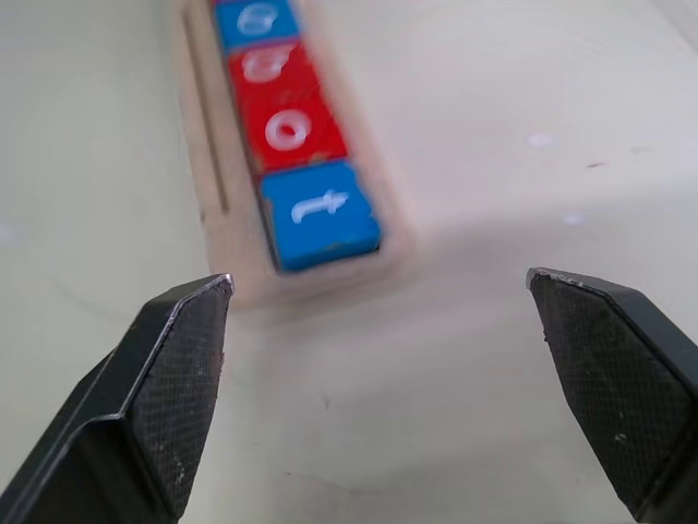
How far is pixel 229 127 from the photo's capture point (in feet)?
0.51

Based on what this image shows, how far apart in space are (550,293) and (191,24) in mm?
177

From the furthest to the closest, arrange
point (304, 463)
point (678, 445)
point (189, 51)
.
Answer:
point (189, 51) → point (304, 463) → point (678, 445)

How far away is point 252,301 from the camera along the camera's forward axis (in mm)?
127

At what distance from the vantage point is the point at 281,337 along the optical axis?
0.12 metres

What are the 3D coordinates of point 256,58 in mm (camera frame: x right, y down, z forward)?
(-33, -77, 163)

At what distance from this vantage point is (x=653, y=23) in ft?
0.63

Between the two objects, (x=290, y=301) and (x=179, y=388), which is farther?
(x=290, y=301)

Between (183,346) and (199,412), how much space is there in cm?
1.4

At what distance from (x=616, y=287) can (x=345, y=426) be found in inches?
2.87

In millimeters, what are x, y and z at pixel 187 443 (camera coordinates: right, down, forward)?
(-26, 31, 72)

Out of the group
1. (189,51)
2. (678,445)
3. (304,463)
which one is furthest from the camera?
(189,51)

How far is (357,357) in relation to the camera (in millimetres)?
122

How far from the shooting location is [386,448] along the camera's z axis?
112 millimetres

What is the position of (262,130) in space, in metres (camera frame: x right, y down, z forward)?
(-0.028, -0.045, 0.147)

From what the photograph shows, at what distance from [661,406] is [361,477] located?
0.07 m

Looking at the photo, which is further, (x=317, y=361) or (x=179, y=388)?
(x=317, y=361)

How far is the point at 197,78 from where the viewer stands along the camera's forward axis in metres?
0.17

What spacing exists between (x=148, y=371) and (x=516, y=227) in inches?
4.66

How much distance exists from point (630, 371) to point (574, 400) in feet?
0.07

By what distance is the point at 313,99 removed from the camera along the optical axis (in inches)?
6.06

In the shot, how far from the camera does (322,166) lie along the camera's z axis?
140 mm

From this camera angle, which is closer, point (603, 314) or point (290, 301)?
point (603, 314)
